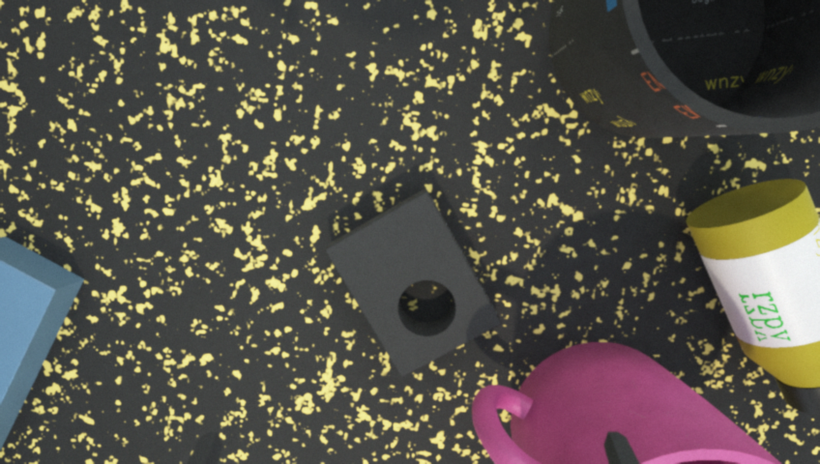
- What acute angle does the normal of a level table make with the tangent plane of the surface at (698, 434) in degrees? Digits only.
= 0
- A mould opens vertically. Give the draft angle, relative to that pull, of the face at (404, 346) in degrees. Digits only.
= 90
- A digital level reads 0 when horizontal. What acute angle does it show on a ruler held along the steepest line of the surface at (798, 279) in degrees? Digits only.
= 8
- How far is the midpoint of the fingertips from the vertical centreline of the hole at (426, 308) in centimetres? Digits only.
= 1.4
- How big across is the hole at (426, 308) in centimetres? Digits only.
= 2.6
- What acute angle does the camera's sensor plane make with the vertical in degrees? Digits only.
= 81
